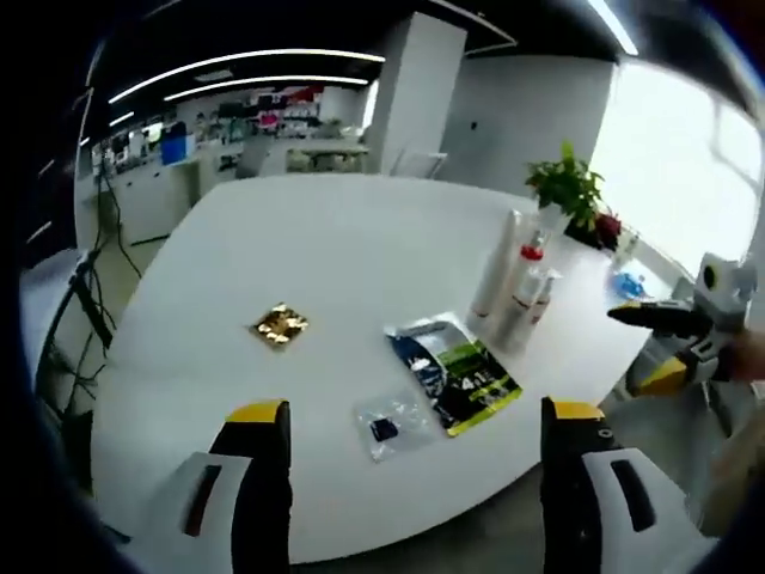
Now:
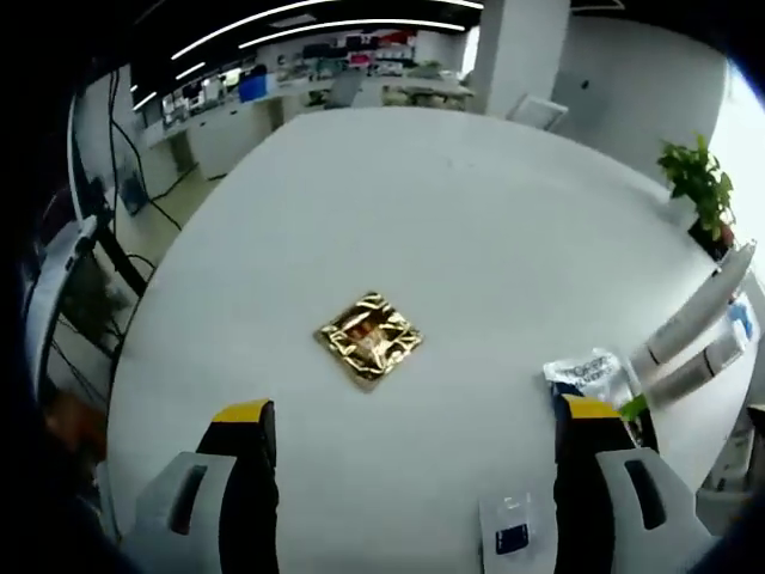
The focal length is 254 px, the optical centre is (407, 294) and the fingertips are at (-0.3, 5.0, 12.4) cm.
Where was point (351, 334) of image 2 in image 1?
[268, 325]
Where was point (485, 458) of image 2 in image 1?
[353, 379]
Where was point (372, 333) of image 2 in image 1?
[281, 323]
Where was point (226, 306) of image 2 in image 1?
[185, 321]
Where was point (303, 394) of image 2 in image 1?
[239, 363]
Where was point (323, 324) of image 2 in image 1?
[250, 322]
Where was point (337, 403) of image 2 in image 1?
[262, 360]
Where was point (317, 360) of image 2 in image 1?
[247, 341]
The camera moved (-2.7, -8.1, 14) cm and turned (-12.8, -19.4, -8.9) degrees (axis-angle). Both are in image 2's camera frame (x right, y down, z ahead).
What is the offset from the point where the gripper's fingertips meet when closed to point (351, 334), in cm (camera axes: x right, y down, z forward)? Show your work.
Same point in image 1: (268, 325)
Lens distortion: significant, but it mostly cancels in the depth
With the camera's turn undone = (268, 325) rotated by (12.8, 19.4, 8.9) degrees = (366, 254)
Disparity in y = 254 - 334 = -80 px
Pixels from centre = 254 - 294 = -40 px
Depth = (focal length × move down - pixels from centre × move ahead) / disparity = (254 × (-8.1) - (-40) × 14) / (-80) = (-2057.4 - (-560)) / (-80) = -1497.4 / (-80) = 18.7 cm
Right of the camera ≈ -4.3 cm
Down from the camera ≈ 3.0 cm
From the fingertips = (right, down, depth) - fingertips = (-4.3, 3.0, 18.7) - (-0.3, 5.0, 12.4) = (-4.0, -2.0, 6.3) cm
Would closing now pinch that exact spot? no
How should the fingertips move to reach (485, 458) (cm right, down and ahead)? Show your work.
Same point in image 1: (353, 379)
Lens distortion: too large to triangulate
Depth by eye ≈ 13.8 cm
Right of the camera ≈ 5.2 cm
Down from the camera ≈ 10.9 cm
From the fingertips = (right, down, depth) - fingertips = (5.2, 10.9, 13.8) - (-0.3, 5.0, 12.4) = (5.5, 5.9, 1.4) cm
Would closing now pinch that exact spot? no
